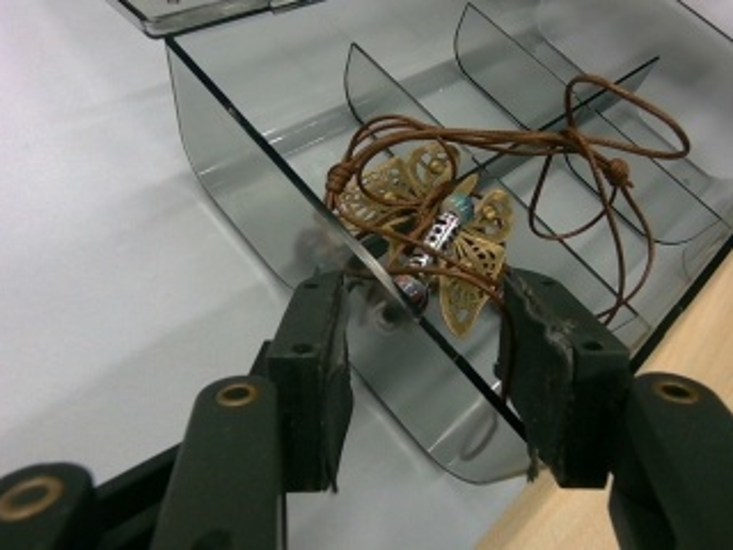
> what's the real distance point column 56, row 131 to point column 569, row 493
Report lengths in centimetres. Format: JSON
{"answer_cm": 19}
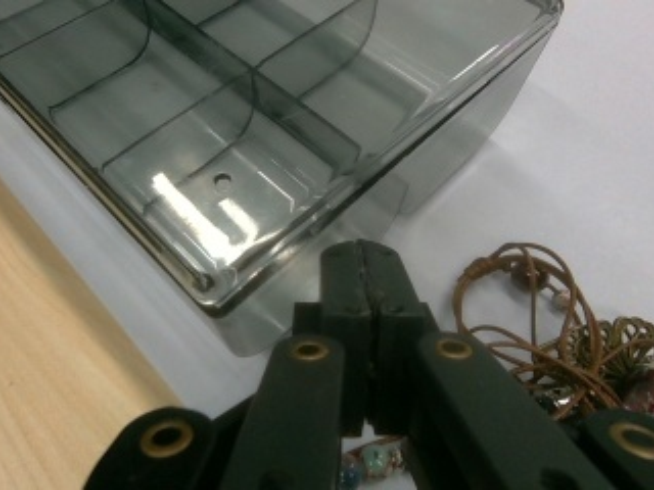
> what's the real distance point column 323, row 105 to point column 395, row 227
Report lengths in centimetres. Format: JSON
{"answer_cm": 5}
